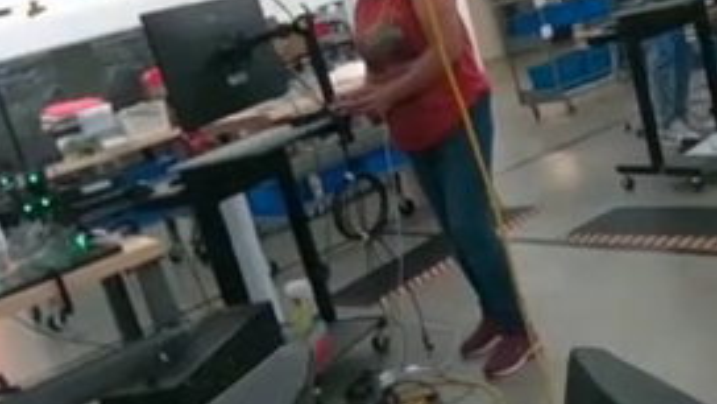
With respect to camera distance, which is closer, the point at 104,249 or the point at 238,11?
the point at 104,249

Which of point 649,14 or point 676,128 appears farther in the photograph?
point 676,128

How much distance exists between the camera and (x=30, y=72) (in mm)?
4927

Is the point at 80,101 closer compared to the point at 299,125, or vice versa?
the point at 299,125

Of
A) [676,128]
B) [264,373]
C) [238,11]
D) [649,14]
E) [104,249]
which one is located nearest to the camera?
[264,373]

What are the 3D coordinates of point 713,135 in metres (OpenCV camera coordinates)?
(1.872, -0.346, 4.495)

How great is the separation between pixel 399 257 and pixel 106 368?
2215mm

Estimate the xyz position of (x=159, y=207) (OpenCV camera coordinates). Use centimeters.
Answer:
(-72.1, 2.1, 310.6)

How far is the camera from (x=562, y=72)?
6093mm

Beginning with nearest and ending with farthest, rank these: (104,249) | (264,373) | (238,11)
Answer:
(264,373), (104,249), (238,11)

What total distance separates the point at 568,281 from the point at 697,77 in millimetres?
1816

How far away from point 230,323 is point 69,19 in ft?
10.476

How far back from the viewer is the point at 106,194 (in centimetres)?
291.5

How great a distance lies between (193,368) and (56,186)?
37.85 inches

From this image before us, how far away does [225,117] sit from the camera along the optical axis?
3093 millimetres

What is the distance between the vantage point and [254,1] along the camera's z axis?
3.275 metres

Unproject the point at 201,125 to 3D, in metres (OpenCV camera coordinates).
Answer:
(-0.545, -0.264, 2.985)

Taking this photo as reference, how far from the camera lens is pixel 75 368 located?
2.359 m

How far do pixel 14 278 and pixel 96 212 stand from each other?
43.3 centimetres

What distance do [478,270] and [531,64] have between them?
3.415m

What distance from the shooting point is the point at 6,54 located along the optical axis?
4868 millimetres

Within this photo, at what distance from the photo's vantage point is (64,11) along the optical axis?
5001mm

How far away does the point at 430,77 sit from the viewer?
9.045 feet
